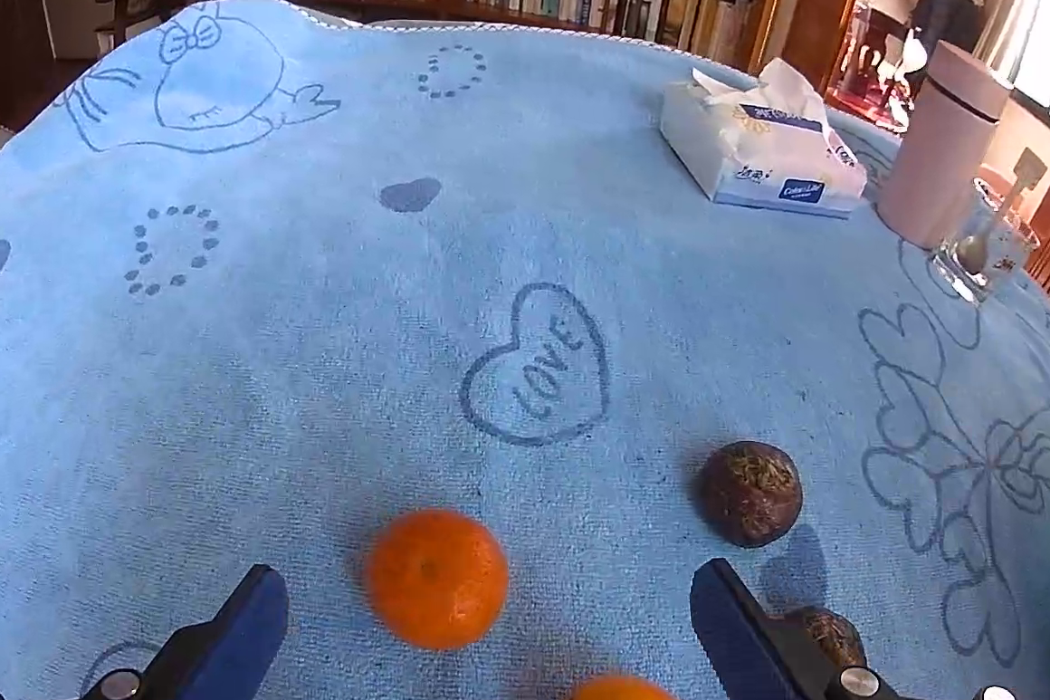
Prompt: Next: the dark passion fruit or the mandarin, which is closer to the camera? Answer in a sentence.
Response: In this photo, of the dark passion fruit and the mandarin, the one closer to the camera is the mandarin.

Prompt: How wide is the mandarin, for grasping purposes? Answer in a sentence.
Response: The true width of the mandarin is 0.039 m.

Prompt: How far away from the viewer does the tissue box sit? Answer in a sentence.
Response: Measured from the camera, the tissue box is 0.277 m away.

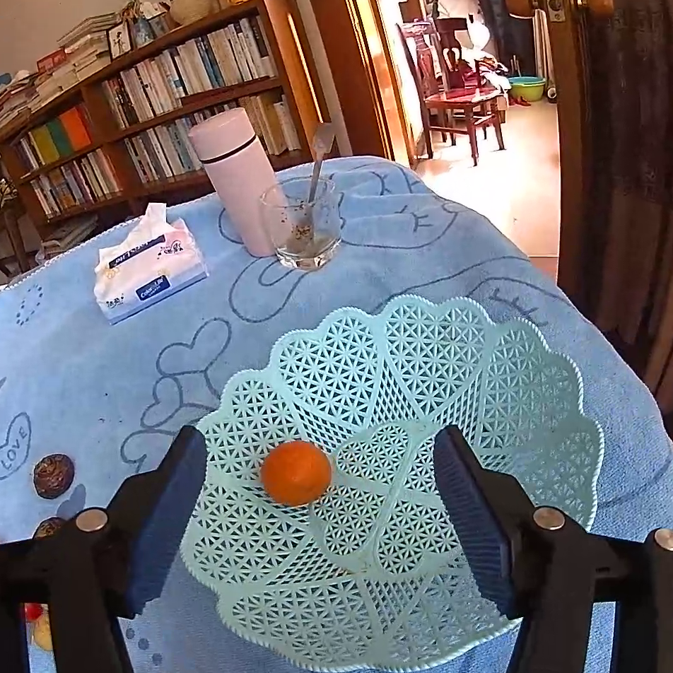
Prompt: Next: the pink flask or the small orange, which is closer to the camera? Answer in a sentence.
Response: In this photo, of the pink flask and the small orange, the one closer to the camera is the small orange.

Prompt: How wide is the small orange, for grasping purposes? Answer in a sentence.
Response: The true width of the small orange is 0.040 m.

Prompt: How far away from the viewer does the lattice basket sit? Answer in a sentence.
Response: Measured from the camera, the lattice basket is 0.222 m away.

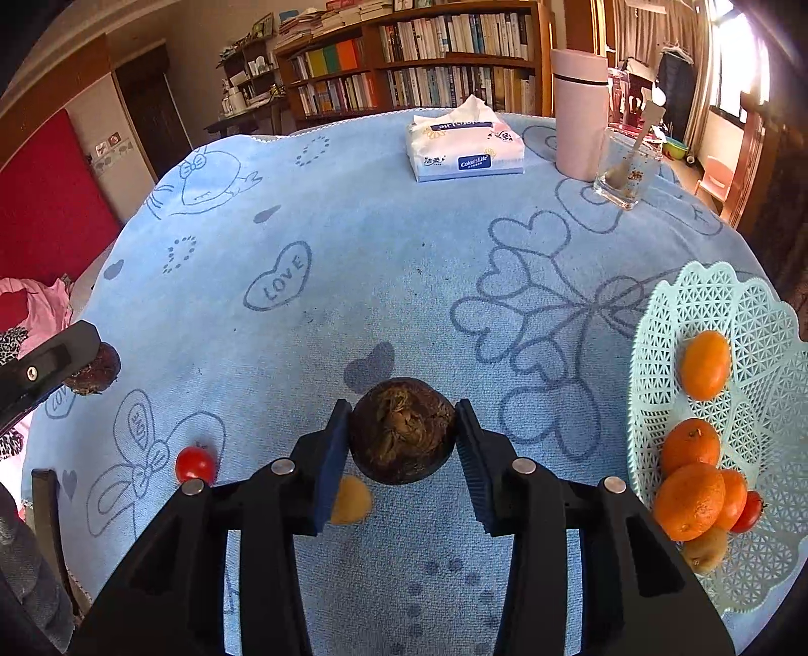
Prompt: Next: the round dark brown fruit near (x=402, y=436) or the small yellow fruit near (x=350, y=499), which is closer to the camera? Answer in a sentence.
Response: In this photo, of the round dark brown fruit near (x=402, y=436) and the small yellow fruit near (x=350, y=499), the one closer to the camera is the round dark brown fruit.

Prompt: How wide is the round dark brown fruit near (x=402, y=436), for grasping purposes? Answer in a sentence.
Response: The true width of the round dark brown fruit near (x=402, y=436) is 0.039 m.

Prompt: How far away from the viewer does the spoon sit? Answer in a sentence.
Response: Measured from the camera, the spoon is 0.243 m away.

